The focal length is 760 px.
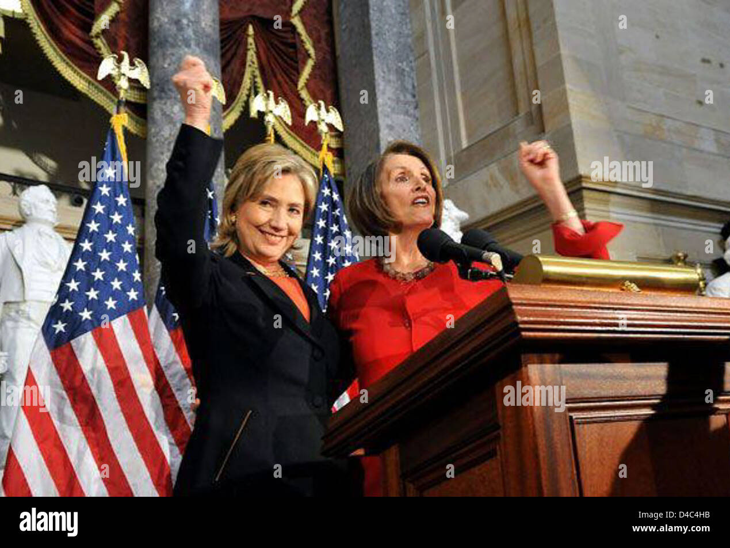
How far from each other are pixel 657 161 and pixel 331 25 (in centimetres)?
307

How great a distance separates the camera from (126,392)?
3330mm

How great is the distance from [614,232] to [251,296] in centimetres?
72

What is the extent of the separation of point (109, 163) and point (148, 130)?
0.84m

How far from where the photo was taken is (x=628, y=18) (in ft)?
18.5

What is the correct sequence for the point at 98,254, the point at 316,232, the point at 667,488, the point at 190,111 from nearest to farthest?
the point at 667,488, the point at 190,111, the point at 98,254, the point at 316,232

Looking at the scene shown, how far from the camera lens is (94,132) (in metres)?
9.84

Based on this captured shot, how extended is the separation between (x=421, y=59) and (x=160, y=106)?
247 centimetres

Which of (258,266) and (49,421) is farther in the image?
(49,421)

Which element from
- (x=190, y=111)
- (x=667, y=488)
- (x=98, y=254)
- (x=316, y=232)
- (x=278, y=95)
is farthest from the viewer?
(x=278, y=95)

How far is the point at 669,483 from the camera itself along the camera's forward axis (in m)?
0.86

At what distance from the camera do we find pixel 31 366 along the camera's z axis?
3306 mm

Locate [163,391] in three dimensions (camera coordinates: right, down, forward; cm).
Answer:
(-91, 53, 342)

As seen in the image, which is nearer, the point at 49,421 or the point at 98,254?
the point at 49,421

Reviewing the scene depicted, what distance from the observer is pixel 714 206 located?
212 inches

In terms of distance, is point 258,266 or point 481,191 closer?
point 258,266

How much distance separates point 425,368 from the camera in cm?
92

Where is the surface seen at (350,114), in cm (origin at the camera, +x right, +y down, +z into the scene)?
(-11, -127, 603)

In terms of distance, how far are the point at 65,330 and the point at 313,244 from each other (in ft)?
5.30

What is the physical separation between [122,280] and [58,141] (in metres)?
6.62

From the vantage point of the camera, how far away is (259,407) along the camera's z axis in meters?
1.44

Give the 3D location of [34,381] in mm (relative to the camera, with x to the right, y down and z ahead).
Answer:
(-1415, 459, 3242)

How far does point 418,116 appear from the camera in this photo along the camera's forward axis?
6172 mm
